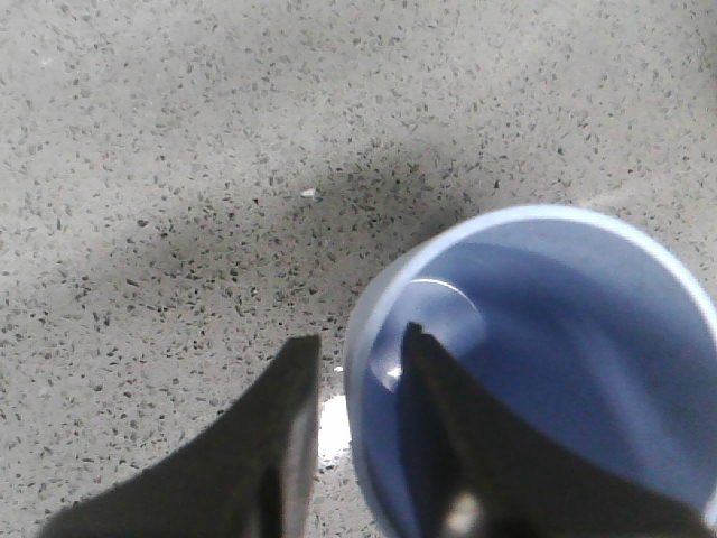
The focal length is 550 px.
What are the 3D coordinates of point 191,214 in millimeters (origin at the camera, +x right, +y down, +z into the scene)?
(-61, -11, 200)

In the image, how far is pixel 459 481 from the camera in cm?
7.7

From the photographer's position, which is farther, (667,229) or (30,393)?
(667,229)

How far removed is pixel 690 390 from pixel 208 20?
0.624 feet

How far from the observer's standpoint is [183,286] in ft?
0.650

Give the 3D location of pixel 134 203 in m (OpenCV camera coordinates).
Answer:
(-0.080, -0.015, 0.198)

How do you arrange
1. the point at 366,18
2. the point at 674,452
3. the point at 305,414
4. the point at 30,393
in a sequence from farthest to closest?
the point at 366,18
the point at 30,393
the point at 674,452
the point at 305,414

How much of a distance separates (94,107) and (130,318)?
7.7cm

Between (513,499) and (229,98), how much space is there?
17.5 centimetres

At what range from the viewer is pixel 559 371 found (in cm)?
16.2

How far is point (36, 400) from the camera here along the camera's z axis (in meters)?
0.191

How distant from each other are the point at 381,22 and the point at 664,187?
0.130 meters

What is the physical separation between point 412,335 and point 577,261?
0.046 metres

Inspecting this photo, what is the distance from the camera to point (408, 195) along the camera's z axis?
8.26 inches

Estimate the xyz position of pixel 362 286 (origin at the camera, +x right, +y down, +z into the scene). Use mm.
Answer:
(1, 16, 206)

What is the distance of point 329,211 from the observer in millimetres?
206

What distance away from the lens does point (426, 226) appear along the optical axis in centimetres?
21.0

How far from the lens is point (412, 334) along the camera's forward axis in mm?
113

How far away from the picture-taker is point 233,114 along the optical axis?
0.667 feet

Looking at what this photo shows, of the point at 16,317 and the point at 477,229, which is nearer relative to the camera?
the point at 477,229

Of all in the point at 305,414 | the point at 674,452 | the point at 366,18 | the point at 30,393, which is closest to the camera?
the point at 305,414

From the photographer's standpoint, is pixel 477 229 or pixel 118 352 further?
pixel 118 352

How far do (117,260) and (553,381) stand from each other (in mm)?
151
